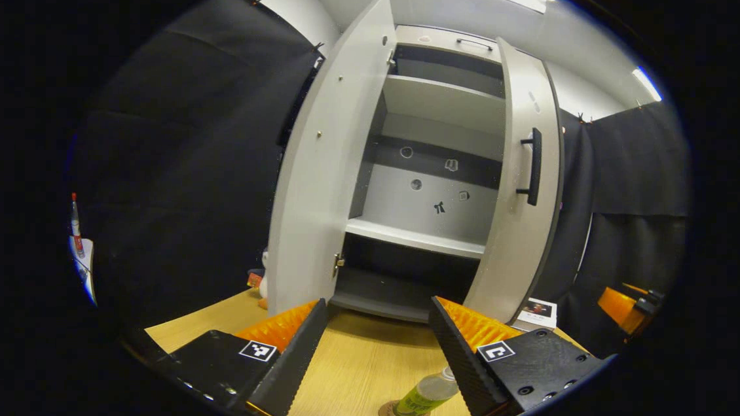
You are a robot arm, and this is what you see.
1. Please determine whether the spot at pixel x=339, y=209 is closer to the camera than the grey cabinet at x=420, y=201.
Yep.
2. How far away from the viewer does the spot at pixel x=465, y=208 sit?
65.8 cm.
3. Is the spot at pixel x=366, y=95 nearer to the point the photo was taken from than the spot at pixel x=424, y=205?
Yep.
4. For this image, determine the depth of the spot at pixel x=219, y=148.
64.0 cm.
